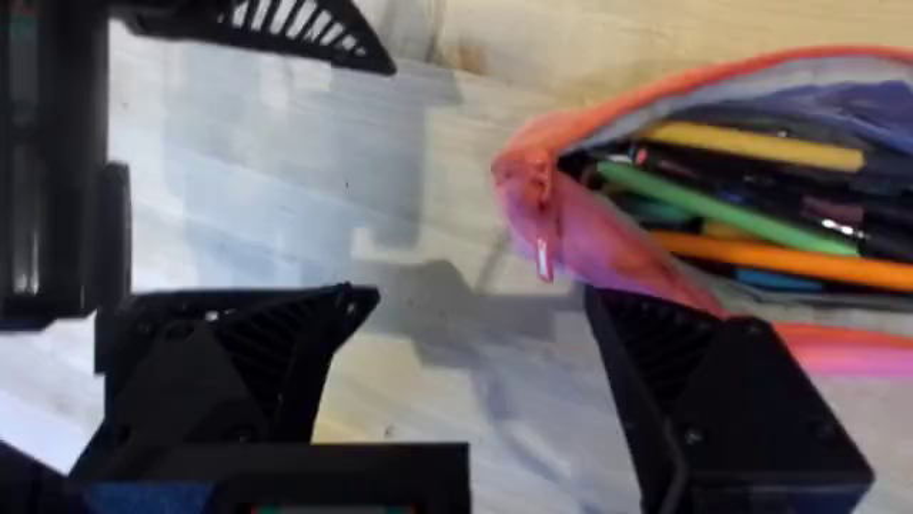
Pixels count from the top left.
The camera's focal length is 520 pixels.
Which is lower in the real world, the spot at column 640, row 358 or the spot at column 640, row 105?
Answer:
spot at column 640, row 105
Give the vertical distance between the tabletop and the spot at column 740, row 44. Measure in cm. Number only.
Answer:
0.0
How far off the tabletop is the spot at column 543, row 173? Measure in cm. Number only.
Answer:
9.2
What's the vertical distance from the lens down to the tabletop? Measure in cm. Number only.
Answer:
29.6
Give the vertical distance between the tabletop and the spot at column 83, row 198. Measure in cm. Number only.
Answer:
17.4
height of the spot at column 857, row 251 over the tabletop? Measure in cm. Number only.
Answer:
4.5
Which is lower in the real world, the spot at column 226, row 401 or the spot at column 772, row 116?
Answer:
spot at column 772, row 116
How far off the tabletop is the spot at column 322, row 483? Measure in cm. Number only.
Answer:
23.0
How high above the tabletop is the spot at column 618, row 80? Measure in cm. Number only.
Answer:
0.0
